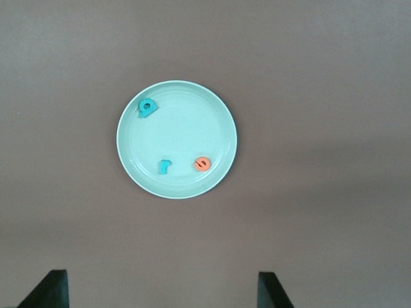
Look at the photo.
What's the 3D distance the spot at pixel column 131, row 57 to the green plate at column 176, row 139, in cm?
15.5 cm
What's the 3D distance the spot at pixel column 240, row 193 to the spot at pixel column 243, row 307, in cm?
23.9 cm
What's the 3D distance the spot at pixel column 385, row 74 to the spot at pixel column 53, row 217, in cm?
63.1 cm
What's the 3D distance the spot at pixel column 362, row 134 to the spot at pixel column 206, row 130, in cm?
26.7 cm
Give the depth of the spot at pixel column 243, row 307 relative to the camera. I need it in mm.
636 mm
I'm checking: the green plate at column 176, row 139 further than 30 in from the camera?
No
